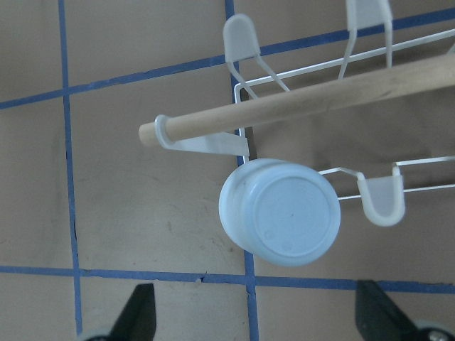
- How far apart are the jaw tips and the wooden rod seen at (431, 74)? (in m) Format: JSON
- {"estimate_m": 0.128}
